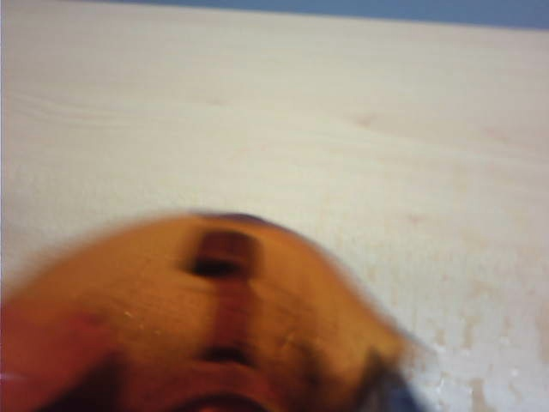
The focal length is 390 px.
Q1. How far away from the viewer does pixel x=259, y=23 sit? Answer in inches. Digits only.
A1. 14.7

Q2. Looking at this photo, what's the depth of pixel x=272, y=19? Answer in inches. Digits only.
A2. 15.1

Q3. Pixel x=235, y=107 or pixel x=530, y=336, which one's closer?
A3. pixel x=530, y=336

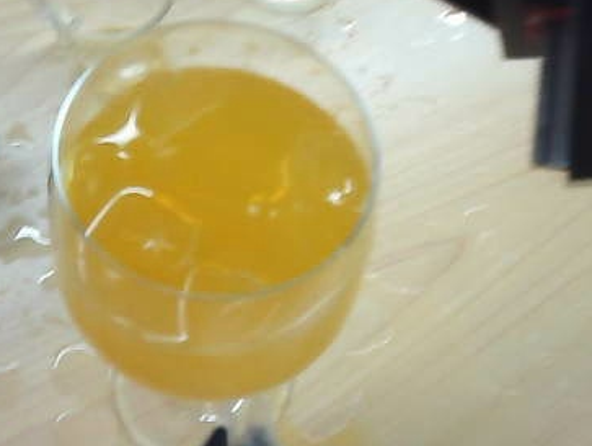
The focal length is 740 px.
Q4. How far away from the viewer does pixel x=196, y=17 sit? Answer in inches. Digits only.
A4. 16.0

Q5. Looking at this photo, what's the depth of pixel x=51, y=31? Answer in inches. Digits only.
A5. 15.4

Q6. Pixel x=247, y=415 or pixel x=36, y=82, which one's closer?
A6. pixel x=247, y=415

